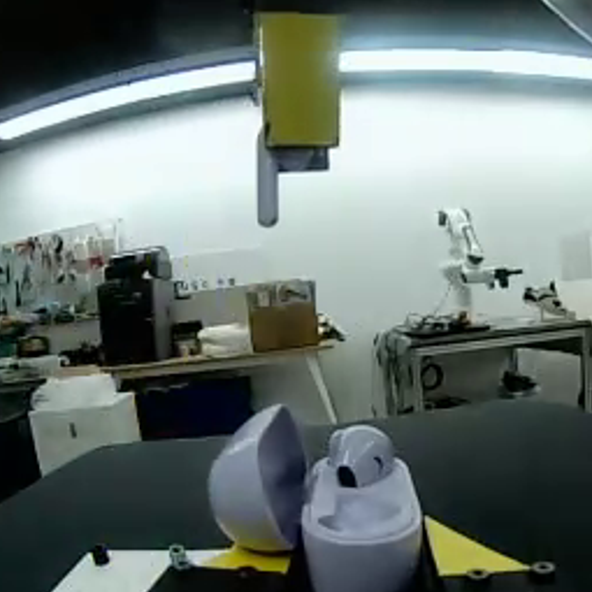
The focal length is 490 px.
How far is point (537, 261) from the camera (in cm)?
311.4
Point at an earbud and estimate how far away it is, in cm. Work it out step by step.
Position in the image: (361, 451)
Endpoints: (330, 456), (393, 456)
Apparent size = 393 - 330 = 63 px
Physical size ≈ 1.4 cm
Depth = focal length · physical size / apparent size = 490 · 1.4 / 63 = 10.9 cm
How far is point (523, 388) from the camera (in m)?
3.014
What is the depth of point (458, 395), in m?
3.059
